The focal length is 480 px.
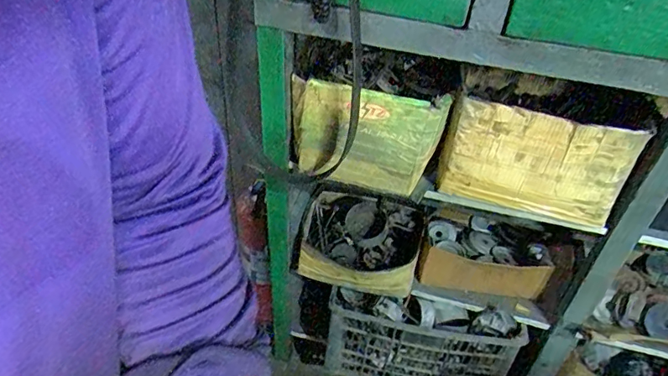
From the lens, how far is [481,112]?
28.53 inches

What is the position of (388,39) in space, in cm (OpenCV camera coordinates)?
(7.9, -21.7, 69.6)

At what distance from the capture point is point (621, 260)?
864 millimetres

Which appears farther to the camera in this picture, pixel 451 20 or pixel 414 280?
pixel 414 280

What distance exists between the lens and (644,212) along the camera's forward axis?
77.3cm

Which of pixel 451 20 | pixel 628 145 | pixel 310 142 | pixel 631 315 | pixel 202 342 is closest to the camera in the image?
pixel 202 342

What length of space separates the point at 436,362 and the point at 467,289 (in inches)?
6.92

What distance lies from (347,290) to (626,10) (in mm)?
719

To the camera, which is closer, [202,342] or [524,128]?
[202,342]

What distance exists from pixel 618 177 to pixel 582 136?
3.97 inches

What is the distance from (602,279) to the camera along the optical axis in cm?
89.7

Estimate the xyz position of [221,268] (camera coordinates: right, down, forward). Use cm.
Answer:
(-7.6, 5.4, 31.9)

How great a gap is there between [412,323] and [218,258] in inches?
29.40

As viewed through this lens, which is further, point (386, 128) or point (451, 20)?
point (386, 128)

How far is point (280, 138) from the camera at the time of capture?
85.7cm

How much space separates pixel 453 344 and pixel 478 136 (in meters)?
0.477

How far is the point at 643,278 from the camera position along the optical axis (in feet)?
3.409

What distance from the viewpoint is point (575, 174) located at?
740mm

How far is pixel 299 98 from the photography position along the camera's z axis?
791 mm

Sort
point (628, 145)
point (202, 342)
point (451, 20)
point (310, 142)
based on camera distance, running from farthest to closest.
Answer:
point (310, 142) → point (628, 145) → point (451, 20) → point (202, 342)

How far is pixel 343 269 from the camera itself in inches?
37.65

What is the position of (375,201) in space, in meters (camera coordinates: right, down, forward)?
(0.093, 0.029, 1.068)

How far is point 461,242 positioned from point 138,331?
0.868 m
